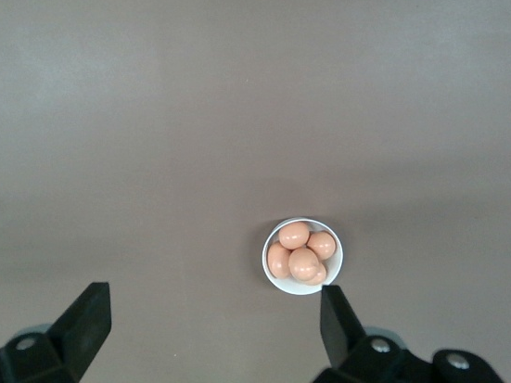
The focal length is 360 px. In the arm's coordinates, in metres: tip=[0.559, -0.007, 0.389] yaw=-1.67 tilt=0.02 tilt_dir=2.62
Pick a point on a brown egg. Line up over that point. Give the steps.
Brown egg: at (321, 243)
Where the gripper would land: (235, 165)
Gap right in the picture ≈ 0.125 m
Gap up in the picture ≈ -0.111 m
Picture right, in the arm's axes = (cos(yaw), sin(yaw)) = (cos(-1.67), sin(-1.67)) = (-0.099, -0.995)
Picture up, in the arm's axes = (-sin(yaw), cos(yaw)) = (0.995, -0.099)
Move = gap right · picture right + gap up · picture up = 0.125 · (-0.099, -0.995) + (-0.111) · (0.995, -0.099) = (-0.123, -0.113) m
New position = tip + move = (0.559, -0.007) + (-0.123, -0.113) = (0.436, -0.120) m
Distance to move = √((-0.123)² + (-0.113)²) = 0.167 m
Lined up already (within 0.02 m)? 0.167 ≥ 0.02, so no
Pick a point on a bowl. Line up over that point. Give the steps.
Bowl: at (290, 285)
Where the gripper would land: (235, 165)
Gap right in the picture ≈ 0.081 m
Gap up in the picture ≈ -0.178 m
Picture right, in the arm's axes = (cos(yaw), sin(yaw)) = (cos(-1.67), sin(-1.67)) = (-0.099, -0.995)
Picture up, in the arm's axes = (-sin(yaw), cos(yaw)) = (0.995, -0.099)
Move = gap right · picture right + gap up · picture up = 0.081 · (-0.099, -0.995) + (-0.178) · (0.995, -0.099) = (-0.185, -0.063) m
New position = tip + move = (0.559, -0.007) + (-0.185, -0.063) = (0.374, -0.070) m
Distance to move = √((-0.185)² + (-0.063)²) = 0.195 m
Lined up already (within 0.02 m)? 0.195 ≥ 0.02, so no
